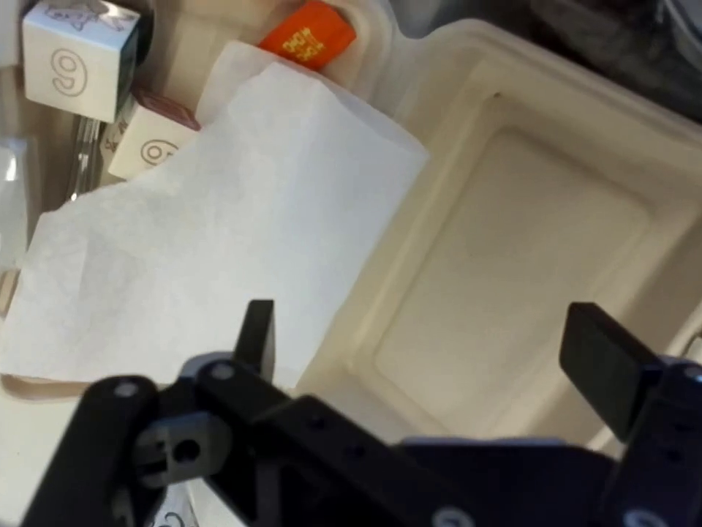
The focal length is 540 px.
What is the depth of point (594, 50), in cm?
18.3
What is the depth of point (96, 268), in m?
0.236
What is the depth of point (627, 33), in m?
0.170
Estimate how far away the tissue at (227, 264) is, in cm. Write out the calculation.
Actual span ≈ 12.5 cm
Edges: (98, 189), (330, 324)
Span in pixels = sqrt((330 - 98)^2 + (324 - 189)^2) = 268 px
Distance from the camera = focal length * actual span / span in pixels = 540 * 12.5 / 268 = 25.2 cm
